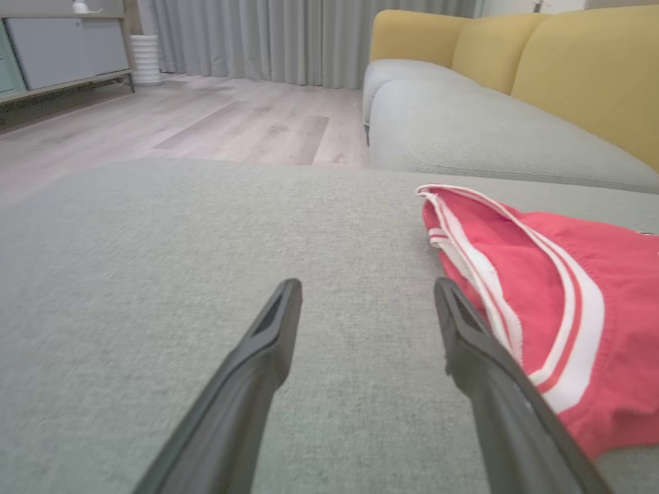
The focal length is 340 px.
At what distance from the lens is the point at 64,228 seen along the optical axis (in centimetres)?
28.5

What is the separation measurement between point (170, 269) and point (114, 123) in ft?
6.89

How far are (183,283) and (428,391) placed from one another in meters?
0.16

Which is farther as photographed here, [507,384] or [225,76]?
[225,76]

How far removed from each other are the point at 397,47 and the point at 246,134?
1413 millimetres

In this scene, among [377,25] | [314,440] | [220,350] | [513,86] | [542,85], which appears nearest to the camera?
[314,440]

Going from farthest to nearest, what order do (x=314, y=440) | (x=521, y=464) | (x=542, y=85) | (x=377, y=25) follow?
(x=377, y=25), (x=542, y=85), (x=314, y=440), (x=521, y=464)

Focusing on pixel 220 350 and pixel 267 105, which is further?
pixel 267 105

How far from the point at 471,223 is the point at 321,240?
4.37 inches

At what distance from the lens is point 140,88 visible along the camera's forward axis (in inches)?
108.15

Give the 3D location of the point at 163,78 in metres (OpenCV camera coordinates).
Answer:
(-1.477, -1.511, 3.203)

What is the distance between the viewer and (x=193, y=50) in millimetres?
3374

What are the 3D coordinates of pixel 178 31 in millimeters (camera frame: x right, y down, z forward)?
(-1392, -2007, 3303)

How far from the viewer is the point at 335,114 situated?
7.770ft

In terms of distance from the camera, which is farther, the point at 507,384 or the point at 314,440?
the point at 314,440

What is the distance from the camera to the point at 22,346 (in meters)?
0.18

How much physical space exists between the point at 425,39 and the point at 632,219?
2587 mm

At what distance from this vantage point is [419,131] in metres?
0.71

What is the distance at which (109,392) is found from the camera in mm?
162

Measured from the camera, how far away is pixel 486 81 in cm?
171.3

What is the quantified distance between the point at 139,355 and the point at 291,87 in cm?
341.8

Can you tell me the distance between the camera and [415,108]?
0.89 m

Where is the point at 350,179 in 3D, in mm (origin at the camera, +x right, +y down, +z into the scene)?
(24, -76, 381)
